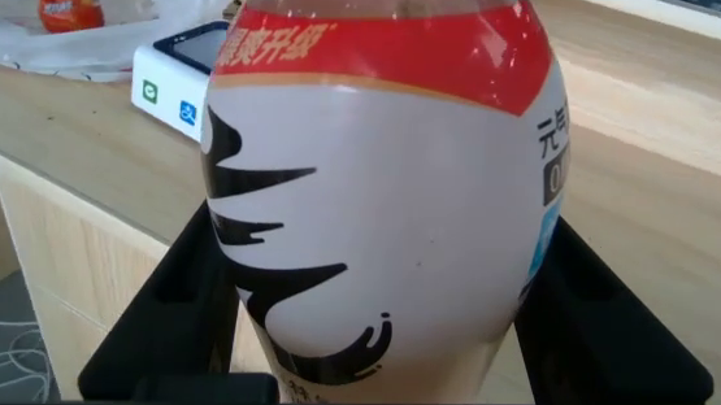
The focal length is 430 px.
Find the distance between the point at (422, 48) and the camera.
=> 6.1 cm
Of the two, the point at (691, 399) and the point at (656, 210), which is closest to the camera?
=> The point at (691, 399)
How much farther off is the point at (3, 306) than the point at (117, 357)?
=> 107.9 cm
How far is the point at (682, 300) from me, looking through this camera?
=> 34.5 cm
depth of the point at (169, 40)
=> 36.1 cm
